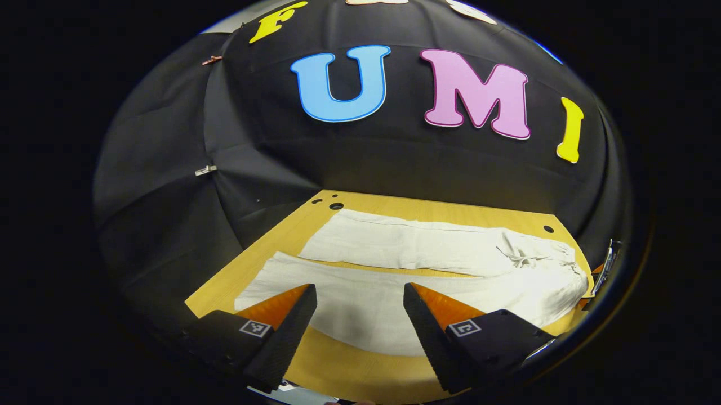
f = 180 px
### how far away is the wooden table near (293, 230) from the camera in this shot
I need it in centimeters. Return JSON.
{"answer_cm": 53}

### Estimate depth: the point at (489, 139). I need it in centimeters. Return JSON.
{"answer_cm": 41}

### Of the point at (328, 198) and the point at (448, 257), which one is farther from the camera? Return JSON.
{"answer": "point at (328, 198)"}

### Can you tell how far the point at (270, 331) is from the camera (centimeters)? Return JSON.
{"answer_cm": 7}

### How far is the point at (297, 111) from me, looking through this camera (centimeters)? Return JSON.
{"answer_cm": 53}

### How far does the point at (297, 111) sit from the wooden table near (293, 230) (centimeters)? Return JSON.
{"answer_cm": 47}

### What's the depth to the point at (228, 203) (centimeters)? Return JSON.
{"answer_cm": 68}

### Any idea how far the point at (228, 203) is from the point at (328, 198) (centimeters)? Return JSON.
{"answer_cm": 49}

